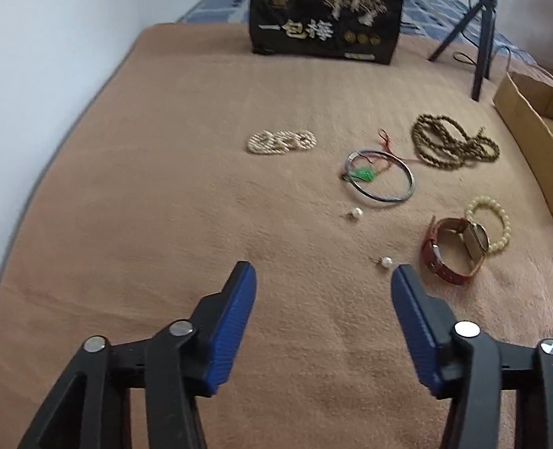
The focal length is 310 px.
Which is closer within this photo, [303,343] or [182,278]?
[303,343]

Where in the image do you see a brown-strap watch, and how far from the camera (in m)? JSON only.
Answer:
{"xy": [455, 249], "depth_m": 0.236}

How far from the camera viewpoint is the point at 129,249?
24.5cm

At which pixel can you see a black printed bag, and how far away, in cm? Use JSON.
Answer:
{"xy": [326, 16], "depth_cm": 37.8}

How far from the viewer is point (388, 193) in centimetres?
27.3

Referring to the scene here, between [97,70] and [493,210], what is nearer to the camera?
[493,210]

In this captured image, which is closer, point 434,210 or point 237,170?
point 434,210

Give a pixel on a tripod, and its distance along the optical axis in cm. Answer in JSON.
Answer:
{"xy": [485, 28], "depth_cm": 31.9}

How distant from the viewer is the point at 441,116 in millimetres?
322

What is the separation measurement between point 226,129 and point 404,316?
0.953 ft

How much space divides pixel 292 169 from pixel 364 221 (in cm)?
8.7

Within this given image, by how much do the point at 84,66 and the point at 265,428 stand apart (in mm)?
488

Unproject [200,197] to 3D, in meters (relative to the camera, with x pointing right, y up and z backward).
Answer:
(-0.070, 0.023, -0.275)

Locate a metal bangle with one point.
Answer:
(381, 179)

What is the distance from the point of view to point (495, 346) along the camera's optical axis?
0.060 metres

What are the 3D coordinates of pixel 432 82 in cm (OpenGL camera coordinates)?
(24.3, 22.3, -40.0)

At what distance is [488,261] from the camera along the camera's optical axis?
22.6 centimetres

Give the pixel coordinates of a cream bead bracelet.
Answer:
[490, 224]

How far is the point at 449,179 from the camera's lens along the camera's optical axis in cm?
28.1

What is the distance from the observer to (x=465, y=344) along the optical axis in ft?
0.208

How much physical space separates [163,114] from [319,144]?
0.199 metres

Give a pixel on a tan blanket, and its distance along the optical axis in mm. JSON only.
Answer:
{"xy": [170, 236], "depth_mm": 252}

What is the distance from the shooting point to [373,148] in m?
0.310
